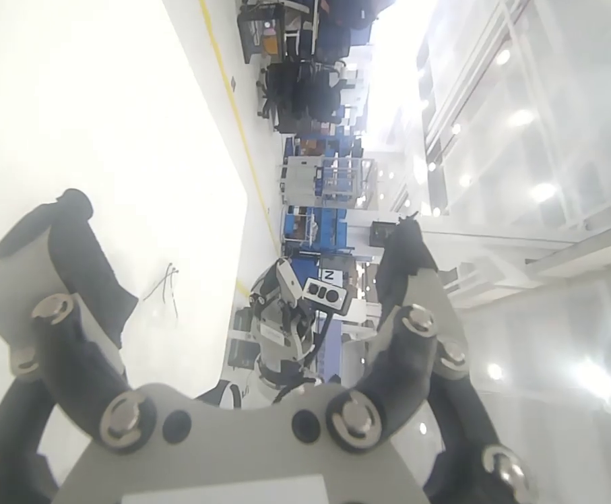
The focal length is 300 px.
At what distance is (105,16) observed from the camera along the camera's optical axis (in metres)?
0.270

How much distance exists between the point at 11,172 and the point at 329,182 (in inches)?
225.56

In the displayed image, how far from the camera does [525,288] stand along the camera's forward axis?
5369 millimetres

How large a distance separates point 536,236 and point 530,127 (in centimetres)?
172.0

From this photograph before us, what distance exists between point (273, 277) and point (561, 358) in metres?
5.501

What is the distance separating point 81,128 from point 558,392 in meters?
5.710

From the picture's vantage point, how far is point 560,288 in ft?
16.257

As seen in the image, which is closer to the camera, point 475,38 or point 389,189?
point 475,38

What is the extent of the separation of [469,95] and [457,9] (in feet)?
5.121

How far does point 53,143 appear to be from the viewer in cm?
23.2

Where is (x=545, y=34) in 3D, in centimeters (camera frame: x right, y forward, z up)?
(355.0, 492.1, 334.5)

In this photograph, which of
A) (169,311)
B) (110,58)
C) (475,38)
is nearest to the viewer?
(110,58)

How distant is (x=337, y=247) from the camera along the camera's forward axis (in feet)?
20.614

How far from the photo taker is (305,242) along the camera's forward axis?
247.14 inches

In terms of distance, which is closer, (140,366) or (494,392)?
(140,366)

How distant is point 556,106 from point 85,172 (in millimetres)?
6338

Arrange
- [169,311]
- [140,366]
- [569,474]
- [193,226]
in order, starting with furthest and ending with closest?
[569,474] → [193,226] → [169,311] → [140,366]

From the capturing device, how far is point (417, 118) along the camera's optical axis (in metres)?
6.731

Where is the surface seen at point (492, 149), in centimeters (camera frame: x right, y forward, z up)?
(324.8, 593.8, 192.1)

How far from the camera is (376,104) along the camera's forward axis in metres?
6.447

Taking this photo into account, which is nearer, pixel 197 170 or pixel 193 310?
pixel 197 170

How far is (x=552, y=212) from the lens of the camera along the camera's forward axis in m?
5.152

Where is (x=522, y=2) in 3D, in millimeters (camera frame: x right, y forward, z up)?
(3392, 5047, 4033)
